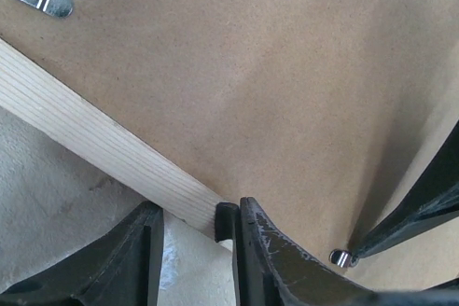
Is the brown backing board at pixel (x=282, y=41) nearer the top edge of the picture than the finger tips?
yes

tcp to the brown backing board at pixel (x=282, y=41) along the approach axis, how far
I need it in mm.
53 millimetres

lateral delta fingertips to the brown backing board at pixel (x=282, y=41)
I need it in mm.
32 millimetres to the right

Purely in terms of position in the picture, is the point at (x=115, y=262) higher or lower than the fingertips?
lower

